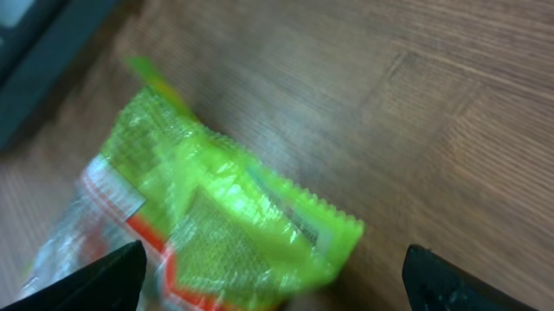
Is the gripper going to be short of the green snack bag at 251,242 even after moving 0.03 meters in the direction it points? No.
